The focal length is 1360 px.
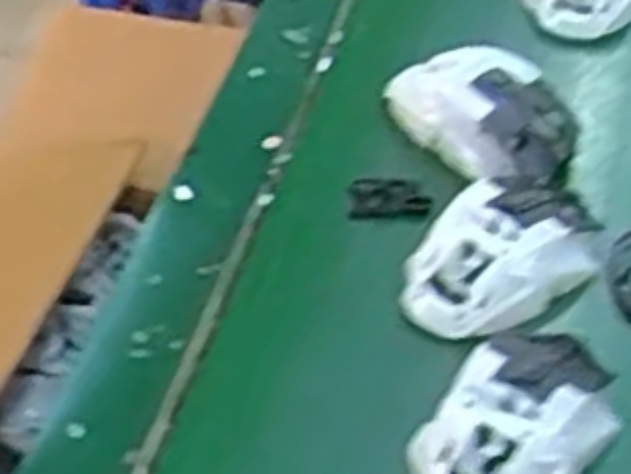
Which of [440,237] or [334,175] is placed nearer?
[440,237]

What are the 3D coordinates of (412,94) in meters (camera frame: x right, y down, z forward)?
(0.052, -0.077, 0.741)

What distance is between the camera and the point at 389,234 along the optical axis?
67.8cm

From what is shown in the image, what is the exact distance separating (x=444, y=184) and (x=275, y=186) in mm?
89

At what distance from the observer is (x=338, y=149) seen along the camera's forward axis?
0.73 metres

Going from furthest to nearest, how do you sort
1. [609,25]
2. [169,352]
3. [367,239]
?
[609,25] → [367,239] → [169,352]

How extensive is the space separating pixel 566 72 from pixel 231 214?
227mm

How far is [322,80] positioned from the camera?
798mm

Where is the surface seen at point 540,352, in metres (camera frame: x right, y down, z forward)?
(0.097, 0.050, 0.584)

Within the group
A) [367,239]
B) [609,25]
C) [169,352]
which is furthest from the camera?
[609,25]

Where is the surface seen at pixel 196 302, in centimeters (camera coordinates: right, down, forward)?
(-5.7, 3.1, 64.6)

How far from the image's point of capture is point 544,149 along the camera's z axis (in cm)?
71.3

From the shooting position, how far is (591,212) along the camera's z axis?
0.68 m

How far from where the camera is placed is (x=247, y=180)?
0.72m

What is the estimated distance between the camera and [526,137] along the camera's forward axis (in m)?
0.71

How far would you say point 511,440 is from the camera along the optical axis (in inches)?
21.82

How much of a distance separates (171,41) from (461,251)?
1223mm

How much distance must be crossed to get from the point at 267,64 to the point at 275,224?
0.13 m

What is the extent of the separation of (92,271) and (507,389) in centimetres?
66.5

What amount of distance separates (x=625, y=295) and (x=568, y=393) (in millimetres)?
95

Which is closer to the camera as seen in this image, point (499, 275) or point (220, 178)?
point (499, 275)

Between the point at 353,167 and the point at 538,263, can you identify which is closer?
the point at 538,263

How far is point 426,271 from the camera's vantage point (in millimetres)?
645
